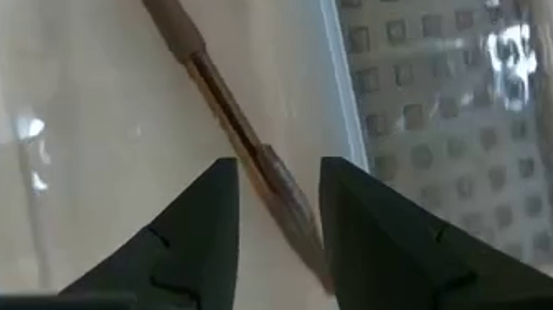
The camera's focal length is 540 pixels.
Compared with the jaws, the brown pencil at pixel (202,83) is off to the left.
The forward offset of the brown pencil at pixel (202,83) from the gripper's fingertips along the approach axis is 88 millimeters.
